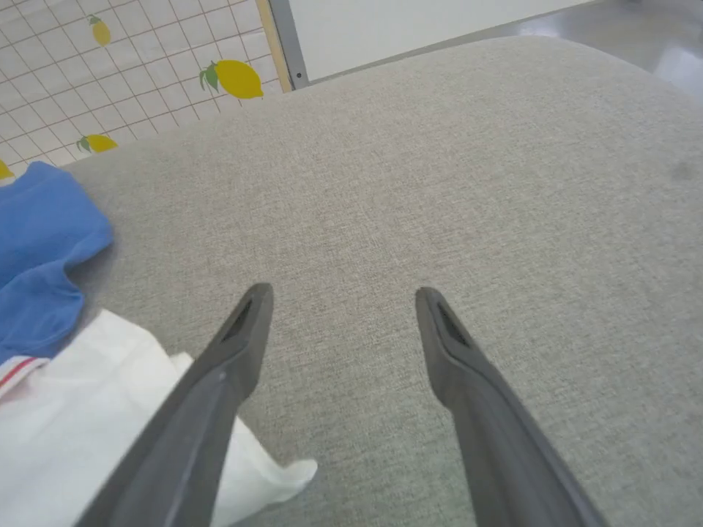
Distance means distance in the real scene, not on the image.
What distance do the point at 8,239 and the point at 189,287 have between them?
4.78 inches

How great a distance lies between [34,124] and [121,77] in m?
0.218

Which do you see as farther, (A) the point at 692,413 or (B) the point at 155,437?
(A) the point at 692,413

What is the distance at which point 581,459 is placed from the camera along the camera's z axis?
0.412 ft

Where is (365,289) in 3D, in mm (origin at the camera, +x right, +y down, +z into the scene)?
(7, 12, 172)

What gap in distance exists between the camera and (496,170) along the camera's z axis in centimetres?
21.7

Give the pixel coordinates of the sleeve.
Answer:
(67, 424)

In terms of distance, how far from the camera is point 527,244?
181mm

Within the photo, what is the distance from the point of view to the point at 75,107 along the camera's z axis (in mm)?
696

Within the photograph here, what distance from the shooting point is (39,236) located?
200 millimetres

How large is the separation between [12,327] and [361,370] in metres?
0.185

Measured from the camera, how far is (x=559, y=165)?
0.703ft

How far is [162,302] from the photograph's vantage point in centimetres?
18.2

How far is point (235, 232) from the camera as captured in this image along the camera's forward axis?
208mm

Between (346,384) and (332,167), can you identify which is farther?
(332,167)

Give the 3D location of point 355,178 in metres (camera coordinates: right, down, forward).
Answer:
(0.003, -0.053, 0.226)

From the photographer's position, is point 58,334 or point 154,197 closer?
point 58,334

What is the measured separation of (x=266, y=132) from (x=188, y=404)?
25.8cm
